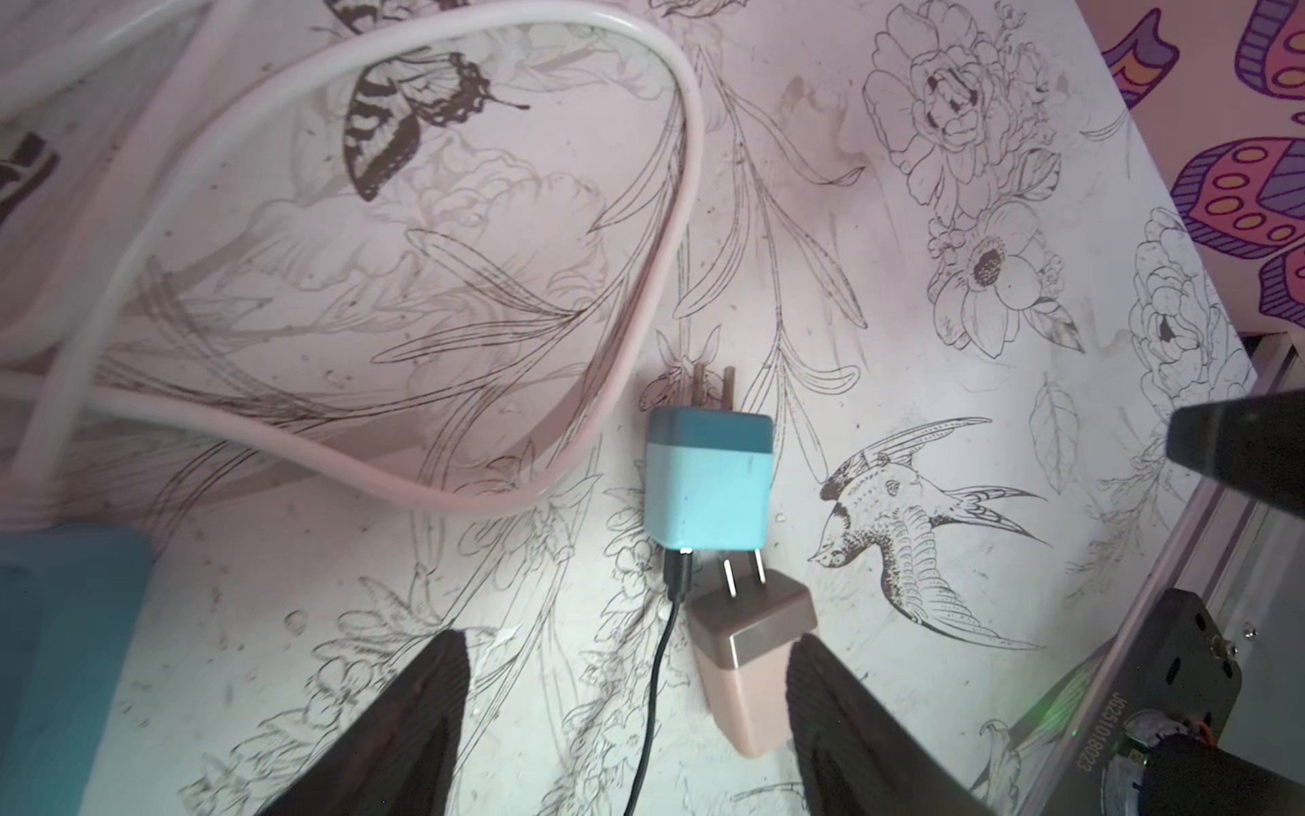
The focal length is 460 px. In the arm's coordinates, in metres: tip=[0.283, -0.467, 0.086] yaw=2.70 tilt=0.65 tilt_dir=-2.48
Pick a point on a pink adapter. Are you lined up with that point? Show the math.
Pink adapter: pixel (748, 672)
Going straight down, the gripper lands at: (565, 572)
Error right in the image ≈ 0.057 m
Error up in the image ≈ -0.029 m
Image right, in the arm's axes = (cos(yaw), sin(yaw)) = (cos(2.70), sin(2.70)) = (-0.904, 0.427)
Image up, in the arm's axes = (-sin(yaw), cos(yaw)) = (-0.427, -0.904)
Move = error right * image right + error up * image up = 0.057 * (-0.904, 0.427) + (-0.029) * (-0.427, -0.904) = (-0.039, 0.051) m
Target = tip + move = (0.283, -0.467) + (-0.039, 0.051) = (0.244, -0.416) m
Length of the move = sqrt((-0.039)^2 + 0.051^2) = 0.064 m
Lined up (within 0.02 m)? 0.064 >= 0.02, so no
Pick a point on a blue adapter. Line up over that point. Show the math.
Blue adapter: pixel (707, 496)
Going straight down, the gripper lands at: (565, 572)
Error right in the image ≈ 0.042 m
Error up in the image ≈ 0.025 m
Image right, in the arm's axes = (cos(yaw), sin(yaw)) = (cos(2.70), sin(2.70)) = (-0.904, 0.427)
Image up, in the arm's axes = (-sin(yaw), cos(yaw)) = (-0.427, -0.904)
Move = error right * image right + error up * image up = 0.042 * (-0.904, 0.427) + 0.025 * (-0.427, -0.904) = (-0.049, -0.005) m
Target = tip + move = (0.283, -0.467) + (-0.049, -0.005) = (0.234, -0.472) m
Length of the move = sqrt((-0.049)^2 + (-0.005)^2) = 0.049 m
Lined up already (within 0.02 m)? 0.049 >= 0.02, so no
